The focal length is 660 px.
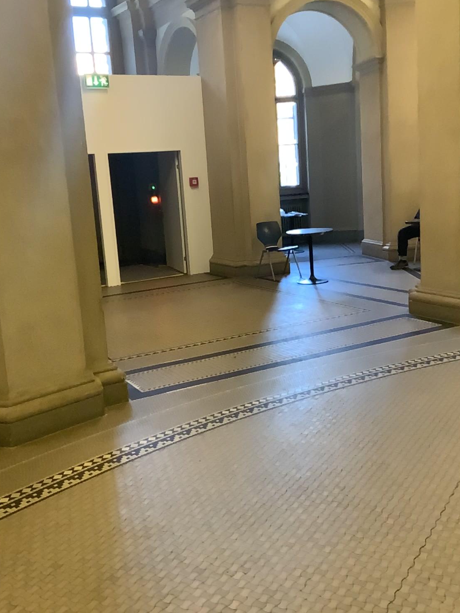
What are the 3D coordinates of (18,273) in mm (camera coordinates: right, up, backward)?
(-1302, 204, -4047)

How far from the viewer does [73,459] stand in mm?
3746

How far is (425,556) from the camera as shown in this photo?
8.65 feet

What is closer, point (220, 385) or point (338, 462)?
point (338, 462)

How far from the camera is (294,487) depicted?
3275 mm

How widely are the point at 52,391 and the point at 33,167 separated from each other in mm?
1433

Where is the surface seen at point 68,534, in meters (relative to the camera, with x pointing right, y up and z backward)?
(-0.72, -1.01, -2.98)

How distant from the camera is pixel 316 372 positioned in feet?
16.3

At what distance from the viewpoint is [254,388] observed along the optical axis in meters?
4.72

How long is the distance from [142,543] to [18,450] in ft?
4.65

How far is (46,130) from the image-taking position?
408 centimetres

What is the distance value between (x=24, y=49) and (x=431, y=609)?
3.61m

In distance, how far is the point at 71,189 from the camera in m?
4.25

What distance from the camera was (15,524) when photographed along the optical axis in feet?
10.1

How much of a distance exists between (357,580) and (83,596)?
102cm

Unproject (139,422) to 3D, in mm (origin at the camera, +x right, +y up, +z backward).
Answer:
(-577, -738, -4249)

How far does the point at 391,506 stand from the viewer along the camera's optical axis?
3.03 meters

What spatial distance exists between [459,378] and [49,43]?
3.50 m

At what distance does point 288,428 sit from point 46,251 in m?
1.87
